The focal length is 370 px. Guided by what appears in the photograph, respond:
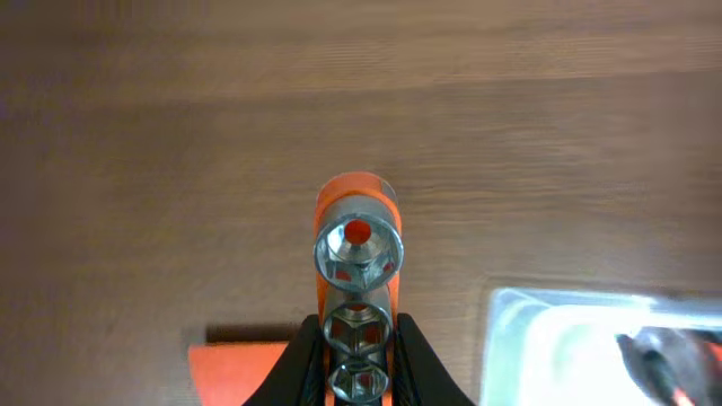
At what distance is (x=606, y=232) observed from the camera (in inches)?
10.80

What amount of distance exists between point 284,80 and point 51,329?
0.265 m

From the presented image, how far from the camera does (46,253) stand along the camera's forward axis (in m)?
0.282

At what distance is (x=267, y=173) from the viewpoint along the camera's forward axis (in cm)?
28.0

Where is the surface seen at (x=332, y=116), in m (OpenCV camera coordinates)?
(-0.022, -0.066, 0.279)

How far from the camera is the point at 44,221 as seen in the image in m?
0.283

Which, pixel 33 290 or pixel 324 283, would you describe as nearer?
pixel 324 283

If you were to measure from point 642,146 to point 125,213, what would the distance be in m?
0.399

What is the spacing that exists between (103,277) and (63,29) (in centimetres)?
19.6

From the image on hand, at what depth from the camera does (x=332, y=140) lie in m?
0.279

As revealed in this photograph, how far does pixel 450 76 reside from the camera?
278 millimetres

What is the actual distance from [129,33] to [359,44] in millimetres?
180

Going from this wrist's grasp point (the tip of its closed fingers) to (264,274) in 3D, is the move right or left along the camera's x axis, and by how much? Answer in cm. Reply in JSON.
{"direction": "left", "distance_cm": 7.3}

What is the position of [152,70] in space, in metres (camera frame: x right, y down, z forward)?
(-0.162, -0.104, 0.282)

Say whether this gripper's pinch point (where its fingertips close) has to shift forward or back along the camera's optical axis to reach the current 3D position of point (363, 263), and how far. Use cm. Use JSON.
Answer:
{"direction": "back", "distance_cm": 1.9}

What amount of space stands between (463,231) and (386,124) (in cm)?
10.0

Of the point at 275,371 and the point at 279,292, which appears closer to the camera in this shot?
the point at 275,371

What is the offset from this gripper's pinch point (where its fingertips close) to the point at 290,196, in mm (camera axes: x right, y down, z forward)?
(-53, -39, 184)

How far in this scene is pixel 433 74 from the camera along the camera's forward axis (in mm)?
278

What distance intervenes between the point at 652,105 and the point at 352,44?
0.232 meters

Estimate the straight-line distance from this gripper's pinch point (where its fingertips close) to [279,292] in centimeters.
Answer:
19.7

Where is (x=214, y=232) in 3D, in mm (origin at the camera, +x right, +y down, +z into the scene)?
(-113, 22, 280)

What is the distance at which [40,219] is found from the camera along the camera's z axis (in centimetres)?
28.3

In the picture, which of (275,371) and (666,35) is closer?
(275,371)

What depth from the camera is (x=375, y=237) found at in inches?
2.96
